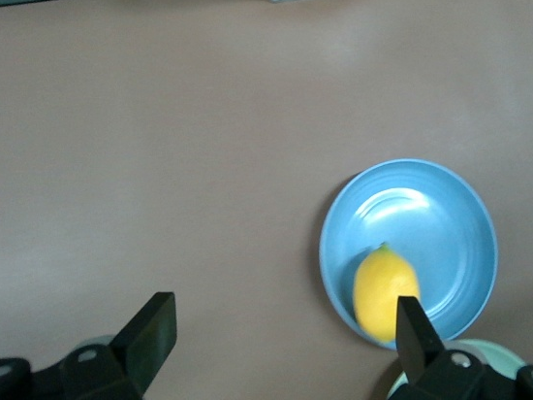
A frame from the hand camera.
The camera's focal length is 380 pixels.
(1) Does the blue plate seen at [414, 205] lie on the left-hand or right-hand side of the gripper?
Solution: Confirmed: right.
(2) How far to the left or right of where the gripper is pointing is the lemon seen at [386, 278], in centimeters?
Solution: Maybe 8.2 centimeters right.
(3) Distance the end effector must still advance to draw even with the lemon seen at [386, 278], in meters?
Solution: About 0.189 meters.
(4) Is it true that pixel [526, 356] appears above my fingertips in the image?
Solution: No.
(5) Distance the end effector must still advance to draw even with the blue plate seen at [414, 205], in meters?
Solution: 0.262 meters ahead.
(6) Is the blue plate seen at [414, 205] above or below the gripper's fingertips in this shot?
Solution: The blue plate seen at [414, 205] appears above the gripper's fingertips in the shot.
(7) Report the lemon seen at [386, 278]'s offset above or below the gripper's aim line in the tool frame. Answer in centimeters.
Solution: Shift 5.6 centimeters down.
